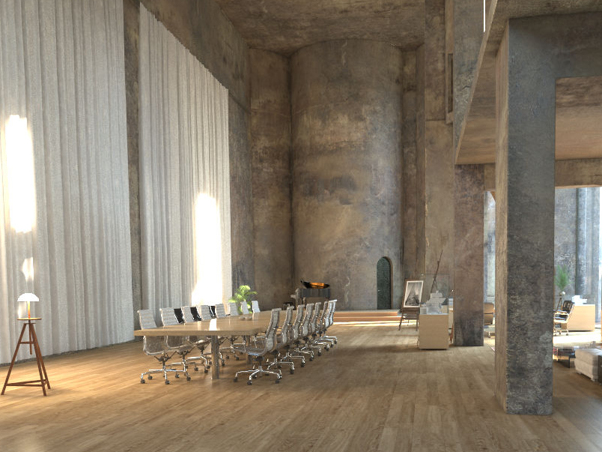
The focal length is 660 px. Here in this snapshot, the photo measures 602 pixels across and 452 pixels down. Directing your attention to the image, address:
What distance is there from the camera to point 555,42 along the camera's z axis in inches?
260

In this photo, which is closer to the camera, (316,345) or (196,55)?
(316,345)

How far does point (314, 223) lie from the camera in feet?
94.1

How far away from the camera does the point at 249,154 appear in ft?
95.2

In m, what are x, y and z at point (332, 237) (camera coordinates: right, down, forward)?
(1.32, 0.52, 28.21)

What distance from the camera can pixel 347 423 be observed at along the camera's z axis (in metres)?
6.02

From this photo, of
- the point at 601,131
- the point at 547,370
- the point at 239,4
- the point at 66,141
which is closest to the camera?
the point at 547,370

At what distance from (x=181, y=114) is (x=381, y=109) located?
10.9 m

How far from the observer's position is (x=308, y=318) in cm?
1188

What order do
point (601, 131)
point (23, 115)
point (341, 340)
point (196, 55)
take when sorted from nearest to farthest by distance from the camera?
1. point (601, 131)
2. point (23, 115)
3. point (341, 340)
4. point (196, 55)

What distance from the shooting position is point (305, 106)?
96.6ft

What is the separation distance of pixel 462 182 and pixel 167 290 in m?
8.89

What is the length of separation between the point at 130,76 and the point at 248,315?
7645mm

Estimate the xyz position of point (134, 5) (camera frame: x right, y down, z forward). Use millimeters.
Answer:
(-4268, -5558, 18214)

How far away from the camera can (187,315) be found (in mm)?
10996

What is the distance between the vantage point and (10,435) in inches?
229

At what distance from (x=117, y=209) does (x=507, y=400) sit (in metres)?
11.7

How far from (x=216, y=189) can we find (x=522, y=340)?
18192 mm

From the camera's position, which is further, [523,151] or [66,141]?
[66,141]

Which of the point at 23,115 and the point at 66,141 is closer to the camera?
the point at 23,115

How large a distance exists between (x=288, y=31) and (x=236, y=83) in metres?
2.97

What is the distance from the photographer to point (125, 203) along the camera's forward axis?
53.8ft

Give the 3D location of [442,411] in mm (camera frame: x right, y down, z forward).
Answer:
(1467, 1893, 6561)
